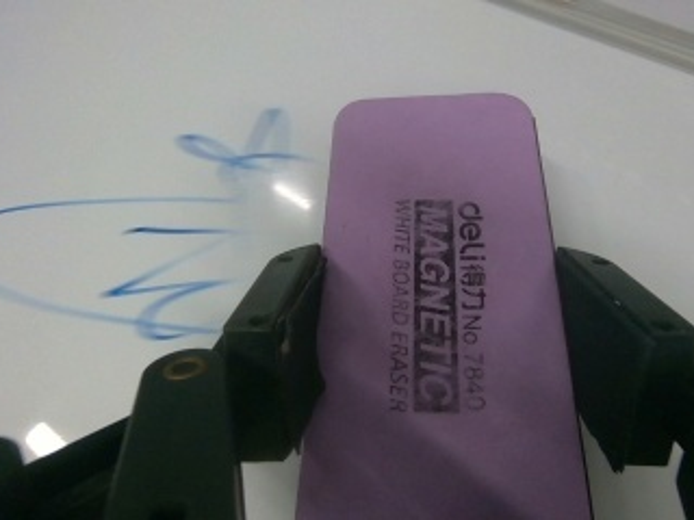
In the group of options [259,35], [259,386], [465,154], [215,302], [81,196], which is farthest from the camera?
[259,35]

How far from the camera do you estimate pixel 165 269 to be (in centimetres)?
14.0

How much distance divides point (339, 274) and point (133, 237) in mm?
86

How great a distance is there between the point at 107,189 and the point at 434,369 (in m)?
0.126

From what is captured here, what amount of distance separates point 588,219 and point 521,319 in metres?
0.067

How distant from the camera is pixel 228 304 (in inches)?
5.22

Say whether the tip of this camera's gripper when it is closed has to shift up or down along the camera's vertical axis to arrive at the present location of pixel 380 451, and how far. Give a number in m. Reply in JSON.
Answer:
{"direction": "down", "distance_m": 0.025}

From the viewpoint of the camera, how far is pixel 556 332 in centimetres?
7.8

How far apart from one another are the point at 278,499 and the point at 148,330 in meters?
0.060

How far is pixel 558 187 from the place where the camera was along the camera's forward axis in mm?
135

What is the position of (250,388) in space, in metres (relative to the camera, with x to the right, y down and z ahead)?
(-0.014, 0.019, 0.070)

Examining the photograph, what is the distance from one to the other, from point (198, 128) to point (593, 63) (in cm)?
13.6

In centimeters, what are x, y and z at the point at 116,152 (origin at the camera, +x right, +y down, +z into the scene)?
(-7.6, -3.6, 16.3)

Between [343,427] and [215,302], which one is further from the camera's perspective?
[215,302]

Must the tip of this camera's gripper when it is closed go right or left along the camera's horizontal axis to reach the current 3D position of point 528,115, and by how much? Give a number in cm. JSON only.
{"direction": "right", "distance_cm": 1.9}

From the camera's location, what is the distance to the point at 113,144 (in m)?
0.165

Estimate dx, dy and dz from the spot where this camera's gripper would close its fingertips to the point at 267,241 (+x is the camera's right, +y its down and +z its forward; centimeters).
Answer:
(-4.2, -1.2, 2.9)

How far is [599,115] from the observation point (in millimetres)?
145

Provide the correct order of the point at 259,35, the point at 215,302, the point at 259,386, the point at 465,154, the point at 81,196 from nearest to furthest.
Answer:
the point at 259,386, the point at 465,154, the point at 215,302, the point at 81,196, the point at 259,35

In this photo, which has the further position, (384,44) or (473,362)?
(384,44)

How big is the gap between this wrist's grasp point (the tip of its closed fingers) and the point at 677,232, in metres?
0.077

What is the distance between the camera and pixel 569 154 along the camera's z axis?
14.0cm

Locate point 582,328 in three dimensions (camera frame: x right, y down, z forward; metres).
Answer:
(0.039, 0.011, 0.074)

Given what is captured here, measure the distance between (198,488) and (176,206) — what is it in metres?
0.115

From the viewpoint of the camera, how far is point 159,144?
16.2 centimetres

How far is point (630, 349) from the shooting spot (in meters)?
0.063

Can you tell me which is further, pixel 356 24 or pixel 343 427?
pixel 356 24
